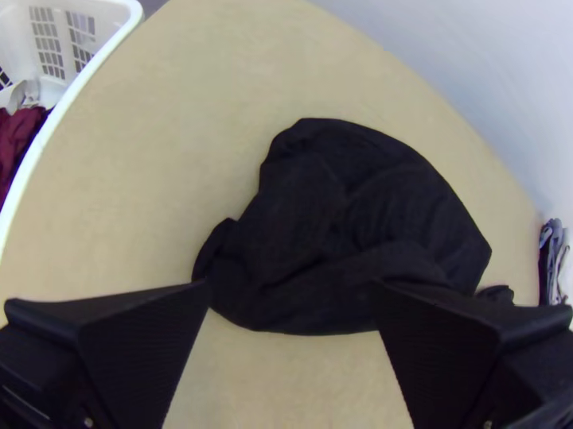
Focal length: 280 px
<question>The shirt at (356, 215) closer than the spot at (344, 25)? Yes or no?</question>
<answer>yes</answer>
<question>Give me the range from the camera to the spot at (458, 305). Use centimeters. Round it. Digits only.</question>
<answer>6</answer>
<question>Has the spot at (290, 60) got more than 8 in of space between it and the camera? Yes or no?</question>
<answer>yes</answer>
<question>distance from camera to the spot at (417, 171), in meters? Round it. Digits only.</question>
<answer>0.31</answer>
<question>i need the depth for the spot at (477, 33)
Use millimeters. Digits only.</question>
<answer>299</answer>
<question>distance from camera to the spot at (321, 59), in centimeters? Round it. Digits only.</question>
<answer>30</answer>
